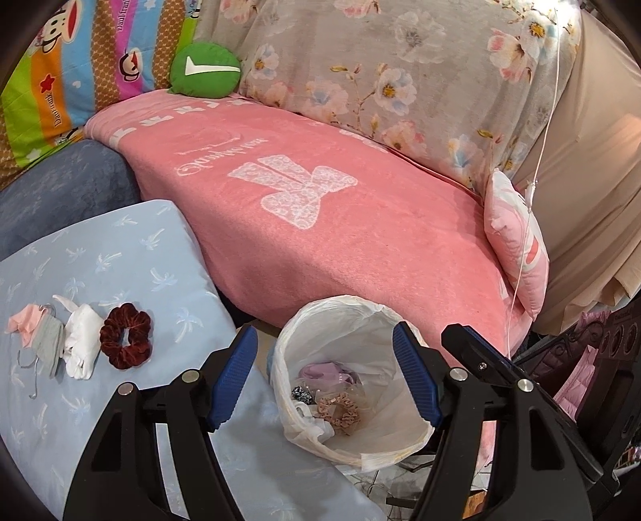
From the lens, the beige scrunchie at (341,408) is about 0.408 meters away.
Measured from the camera, the pink pillow at (517,249) is 0.491 meters away.
Of the pink blanket at (320,200) and the white-lined trash bin at (372,316), the camera is farther from the pink blanket.
The picture puts the dark red scrunchie at (125,341) at a depth of 0.224 meters.
Depth comparison of the spot at (275,89) and the spot at (386,459): the farther is the spot at (275,89).
From the viewpoint of this photo, the spot at (382,414) is 0.380 meters away.
